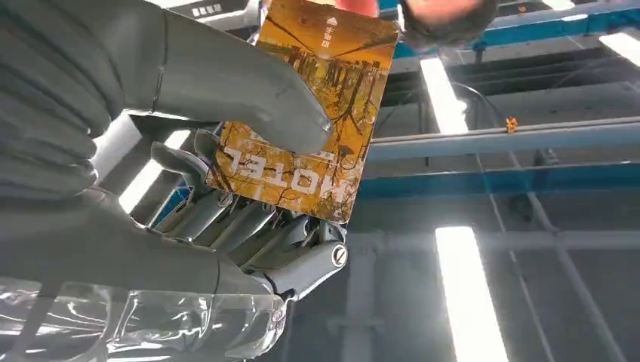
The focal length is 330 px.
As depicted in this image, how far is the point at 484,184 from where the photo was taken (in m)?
2.164

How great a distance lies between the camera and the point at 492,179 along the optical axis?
214.6 centimetres
